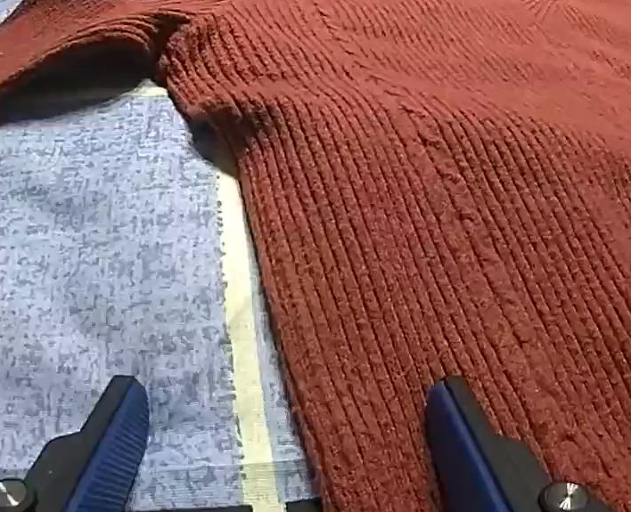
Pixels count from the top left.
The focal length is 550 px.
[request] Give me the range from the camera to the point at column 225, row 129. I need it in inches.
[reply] approx. 7.1 inches
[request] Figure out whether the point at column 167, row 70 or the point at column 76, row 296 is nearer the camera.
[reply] the point at column 76, row 296
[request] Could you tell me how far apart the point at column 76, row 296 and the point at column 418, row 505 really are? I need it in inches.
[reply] approx. 4.1 inches
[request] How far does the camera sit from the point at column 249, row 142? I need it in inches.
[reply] approx. 6.8 inches
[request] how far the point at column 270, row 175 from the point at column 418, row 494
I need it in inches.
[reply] approx. 4.0 inches
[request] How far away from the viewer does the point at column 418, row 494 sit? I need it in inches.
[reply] approx. 4.4 inches
